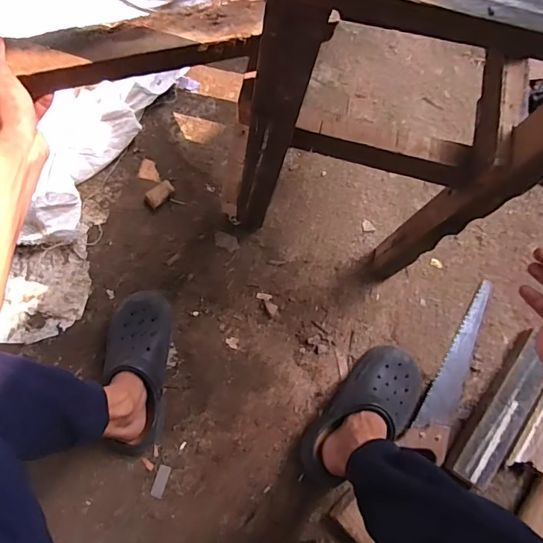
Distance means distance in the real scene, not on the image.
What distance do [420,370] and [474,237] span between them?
29.1 cm

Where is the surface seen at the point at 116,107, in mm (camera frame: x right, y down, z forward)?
(-318, -336, 881)

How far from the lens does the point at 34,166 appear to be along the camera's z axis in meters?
0.413

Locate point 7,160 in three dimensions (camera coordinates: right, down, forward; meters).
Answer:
(-0.241, -0.102, 0.383)

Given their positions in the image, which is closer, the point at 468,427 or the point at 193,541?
the point at 193,541

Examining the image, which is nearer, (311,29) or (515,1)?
(515,1)

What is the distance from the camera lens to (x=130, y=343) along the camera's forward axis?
79.2 centimetres

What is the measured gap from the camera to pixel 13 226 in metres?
0.379

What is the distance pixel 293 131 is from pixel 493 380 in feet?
1.969

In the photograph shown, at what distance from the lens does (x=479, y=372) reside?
900 mm

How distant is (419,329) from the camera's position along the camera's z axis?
35.97 inches

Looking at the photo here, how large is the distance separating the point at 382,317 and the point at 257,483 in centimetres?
37.8

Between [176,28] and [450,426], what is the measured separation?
78.5cm

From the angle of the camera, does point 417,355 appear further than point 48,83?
Yes

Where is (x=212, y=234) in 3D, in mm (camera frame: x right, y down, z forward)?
(-125, -78, 916)

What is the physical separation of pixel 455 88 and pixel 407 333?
0.557 m

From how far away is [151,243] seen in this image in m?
0.891

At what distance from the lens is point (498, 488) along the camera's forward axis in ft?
2.759

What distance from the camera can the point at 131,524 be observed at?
2.537 ft

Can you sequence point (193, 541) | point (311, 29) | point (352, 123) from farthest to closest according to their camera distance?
1. point (193, 541)
2. point (352, 123)
3. point (311, 29)

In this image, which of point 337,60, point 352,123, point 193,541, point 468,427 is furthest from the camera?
point 337,60

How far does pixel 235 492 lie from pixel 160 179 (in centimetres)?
61.0

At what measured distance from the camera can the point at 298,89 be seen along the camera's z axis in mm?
482
